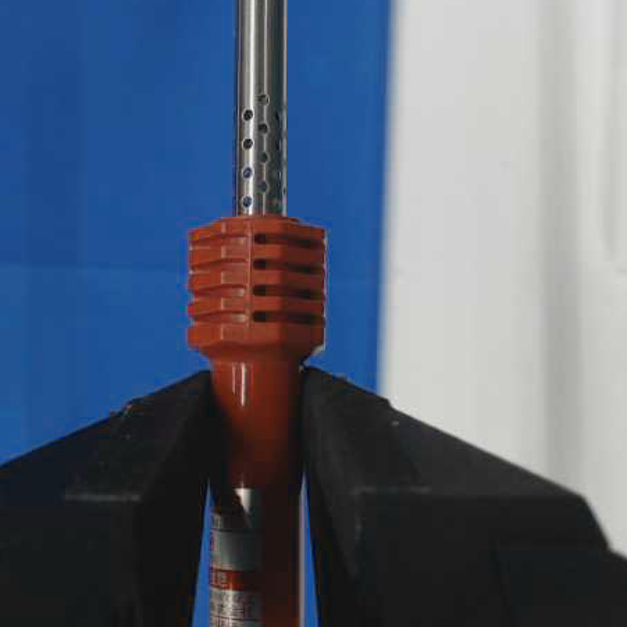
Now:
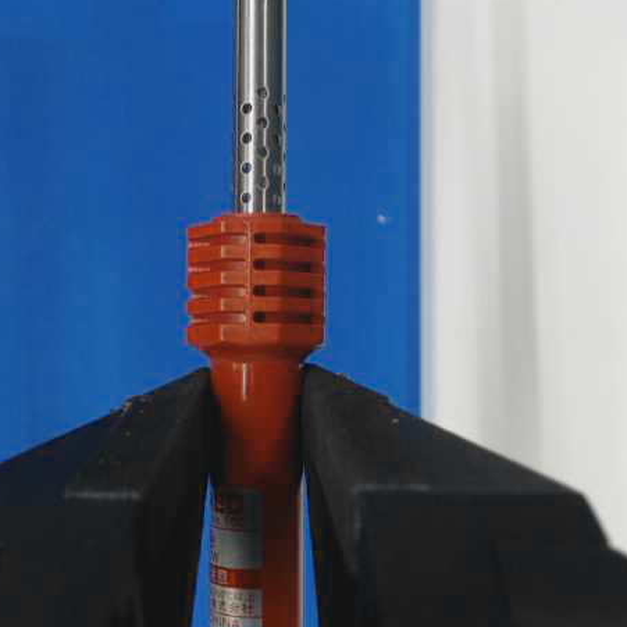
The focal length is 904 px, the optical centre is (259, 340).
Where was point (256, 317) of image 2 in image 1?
moved
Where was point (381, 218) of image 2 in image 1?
out of view
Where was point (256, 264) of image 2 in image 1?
moved
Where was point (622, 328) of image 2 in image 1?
out of view
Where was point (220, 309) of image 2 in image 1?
moved
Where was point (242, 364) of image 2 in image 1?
moved
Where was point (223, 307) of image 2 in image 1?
moved
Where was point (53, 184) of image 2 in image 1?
out of view
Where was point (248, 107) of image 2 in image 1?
moved
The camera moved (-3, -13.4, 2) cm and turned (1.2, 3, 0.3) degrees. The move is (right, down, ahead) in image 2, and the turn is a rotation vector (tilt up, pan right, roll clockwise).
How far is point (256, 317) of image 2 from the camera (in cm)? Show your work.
Same point in image 1: it moved, so can't triangulate
Depth ≈ 14.8 cm
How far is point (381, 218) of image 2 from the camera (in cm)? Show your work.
Same point in image 1: out of view, so can't triangulate
Depth ≈ 31.4 cm
